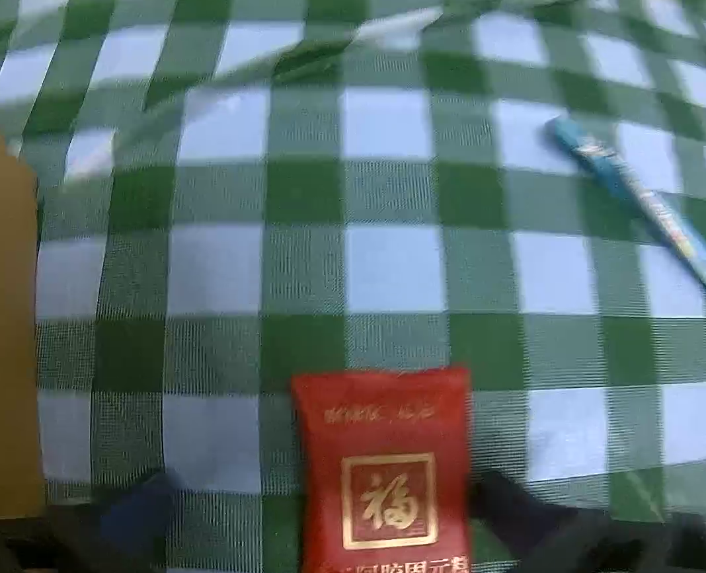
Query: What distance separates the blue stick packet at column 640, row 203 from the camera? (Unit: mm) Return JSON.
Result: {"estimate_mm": 180}
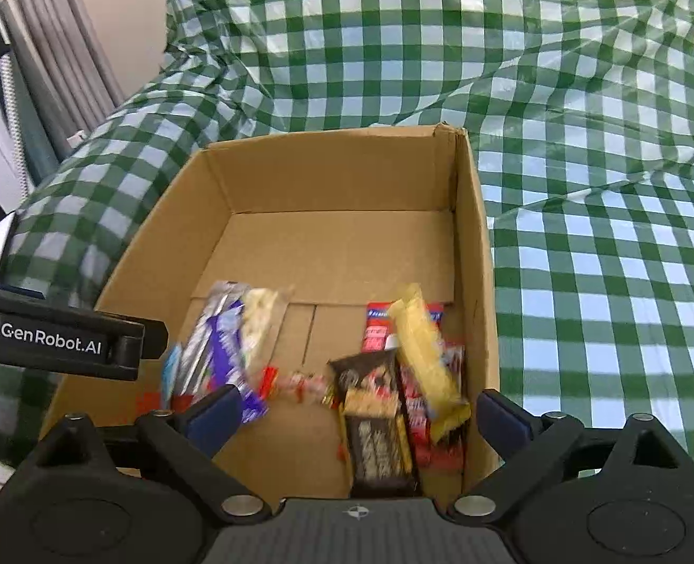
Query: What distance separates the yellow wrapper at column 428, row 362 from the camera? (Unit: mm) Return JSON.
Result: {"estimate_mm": 265}
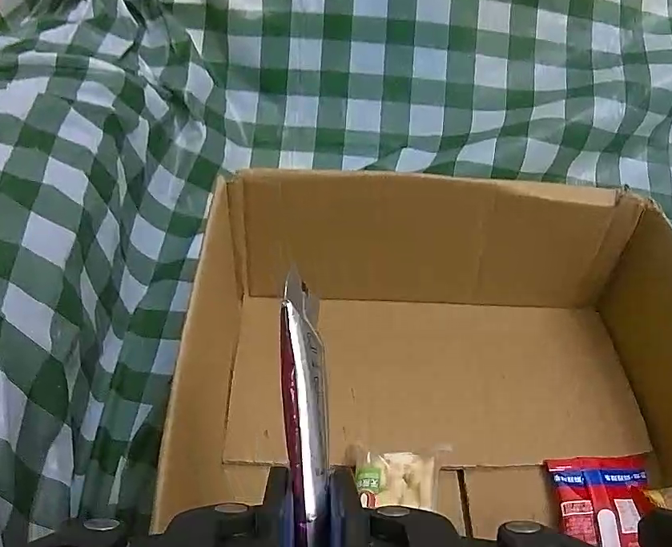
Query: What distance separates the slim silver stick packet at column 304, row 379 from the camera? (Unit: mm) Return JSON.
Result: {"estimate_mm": 136}
